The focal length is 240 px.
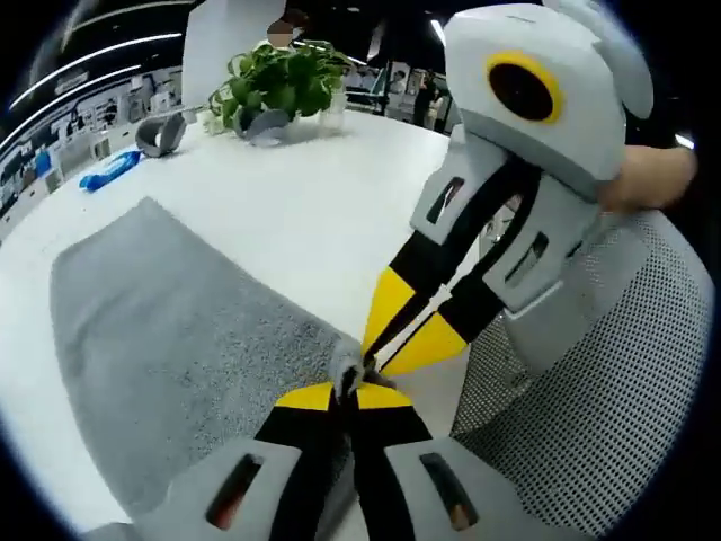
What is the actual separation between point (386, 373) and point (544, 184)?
121mm

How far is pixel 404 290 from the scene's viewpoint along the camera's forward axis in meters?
0.11

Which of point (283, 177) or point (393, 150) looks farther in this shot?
point (393, 150)

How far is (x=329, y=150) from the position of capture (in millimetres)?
473

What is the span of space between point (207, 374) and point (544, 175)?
193 millimetres

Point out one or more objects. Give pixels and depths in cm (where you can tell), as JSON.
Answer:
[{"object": "grey towel", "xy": [158, 338], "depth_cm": 10.9}, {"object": "white table", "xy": [338, 192], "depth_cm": 31.6}, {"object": "potted plant", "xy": [283, 80], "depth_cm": 41.6}, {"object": "blue packet", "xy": [110, 170]}]

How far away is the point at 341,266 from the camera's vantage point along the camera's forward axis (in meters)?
0.21

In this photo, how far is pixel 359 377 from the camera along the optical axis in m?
0.10

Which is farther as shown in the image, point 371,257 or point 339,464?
point 371,257

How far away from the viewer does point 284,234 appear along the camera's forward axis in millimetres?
226

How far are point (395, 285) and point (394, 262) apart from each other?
12 mm

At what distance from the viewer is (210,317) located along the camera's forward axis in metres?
0.13

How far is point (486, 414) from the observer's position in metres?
0.12

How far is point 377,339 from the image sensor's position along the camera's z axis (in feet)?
0.40

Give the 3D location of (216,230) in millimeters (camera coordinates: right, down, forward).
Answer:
(-139, -45, 215)

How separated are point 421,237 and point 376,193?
0.804ft

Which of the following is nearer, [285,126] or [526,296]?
[526,296]

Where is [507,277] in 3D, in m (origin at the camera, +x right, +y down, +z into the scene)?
(0.064, 0.001, 0.084)
